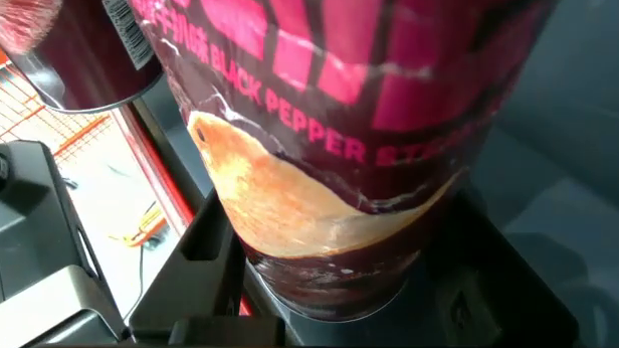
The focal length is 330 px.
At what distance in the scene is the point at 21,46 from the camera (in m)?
0.14

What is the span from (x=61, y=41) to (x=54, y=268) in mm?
261

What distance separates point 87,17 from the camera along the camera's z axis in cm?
13.7

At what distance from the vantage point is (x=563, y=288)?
132 millimetres

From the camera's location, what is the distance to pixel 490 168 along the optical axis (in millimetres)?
161

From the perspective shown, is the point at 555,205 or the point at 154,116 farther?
the point at 154,116

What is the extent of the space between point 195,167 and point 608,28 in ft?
0.80

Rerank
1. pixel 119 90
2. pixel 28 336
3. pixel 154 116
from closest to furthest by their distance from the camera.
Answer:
pixel 119 90 < pixel 154 116 < pixel 28 336

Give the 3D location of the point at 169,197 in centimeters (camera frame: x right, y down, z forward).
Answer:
(-7.4, 1.2, 17.3)

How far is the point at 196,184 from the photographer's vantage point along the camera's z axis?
0.17 m

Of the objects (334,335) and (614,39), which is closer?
(334,335)

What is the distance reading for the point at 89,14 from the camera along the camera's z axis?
0.451 ft

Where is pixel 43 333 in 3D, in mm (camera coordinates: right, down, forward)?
(-219, 132, 270)

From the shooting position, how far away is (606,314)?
12.6 centimetres

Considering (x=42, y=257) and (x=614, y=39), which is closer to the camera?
(x=614, y=39)

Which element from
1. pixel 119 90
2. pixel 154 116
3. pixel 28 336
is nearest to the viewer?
pixel 119 90

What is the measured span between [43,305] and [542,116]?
0.40 metres

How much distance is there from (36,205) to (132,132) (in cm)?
24.5

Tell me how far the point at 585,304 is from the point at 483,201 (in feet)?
0.17

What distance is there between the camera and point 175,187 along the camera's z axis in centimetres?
17.4

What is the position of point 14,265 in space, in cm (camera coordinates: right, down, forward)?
(-28.1, 8.7, 31.1)

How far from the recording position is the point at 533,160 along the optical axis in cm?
15.9

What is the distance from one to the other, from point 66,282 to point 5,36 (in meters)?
0.24
